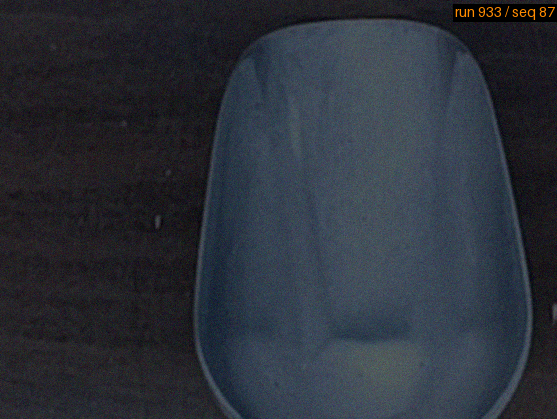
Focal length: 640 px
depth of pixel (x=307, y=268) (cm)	12.8
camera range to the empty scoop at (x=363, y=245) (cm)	13.0
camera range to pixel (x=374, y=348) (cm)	12.0
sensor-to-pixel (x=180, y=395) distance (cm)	16.1
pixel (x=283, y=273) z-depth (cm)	12.6
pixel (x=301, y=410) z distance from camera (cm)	10.7
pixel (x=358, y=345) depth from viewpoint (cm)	12.1
